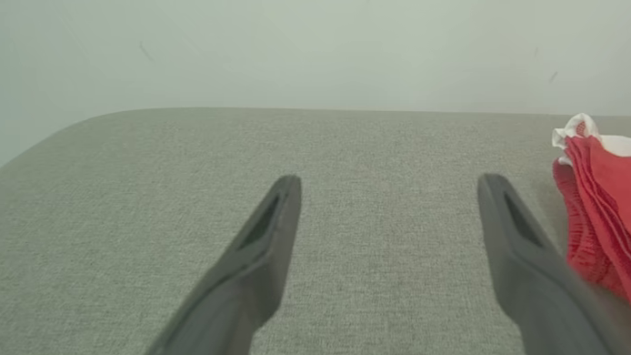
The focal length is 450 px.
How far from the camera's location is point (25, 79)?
718mm

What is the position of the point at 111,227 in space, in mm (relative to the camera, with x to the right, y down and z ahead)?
(-142, 35, 330)

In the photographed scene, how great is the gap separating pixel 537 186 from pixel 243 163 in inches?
9.59

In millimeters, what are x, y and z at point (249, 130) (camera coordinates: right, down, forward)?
(-64, -47, 453)

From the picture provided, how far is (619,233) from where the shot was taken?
0.22 m

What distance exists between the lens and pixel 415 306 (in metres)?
0.24

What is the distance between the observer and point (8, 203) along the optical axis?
0.38 metres

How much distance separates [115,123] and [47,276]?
25.4cm

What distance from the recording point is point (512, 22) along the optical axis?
583 millimetres

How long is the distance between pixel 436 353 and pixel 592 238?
0.11 m

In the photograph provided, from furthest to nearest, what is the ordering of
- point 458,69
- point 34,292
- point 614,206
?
1. point 458,69
2. point 34,292
3. point 614,206

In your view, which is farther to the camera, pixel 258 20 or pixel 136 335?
pixel 258 20

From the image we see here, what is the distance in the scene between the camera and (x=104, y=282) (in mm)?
282

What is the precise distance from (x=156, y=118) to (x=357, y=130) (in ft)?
0.74

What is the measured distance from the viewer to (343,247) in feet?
0.94

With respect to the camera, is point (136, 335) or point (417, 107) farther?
point (417, 107)

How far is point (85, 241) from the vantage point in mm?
320

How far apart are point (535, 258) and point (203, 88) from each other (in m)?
0.66

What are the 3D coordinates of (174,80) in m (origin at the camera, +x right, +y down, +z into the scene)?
(-0.207, -0.145, 0.687)

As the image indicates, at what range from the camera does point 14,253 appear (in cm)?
31.8

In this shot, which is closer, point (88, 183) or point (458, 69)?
point (88, 183)

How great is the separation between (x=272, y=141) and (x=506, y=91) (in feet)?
1.31

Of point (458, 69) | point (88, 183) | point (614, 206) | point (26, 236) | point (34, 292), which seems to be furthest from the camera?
point (458, 69)
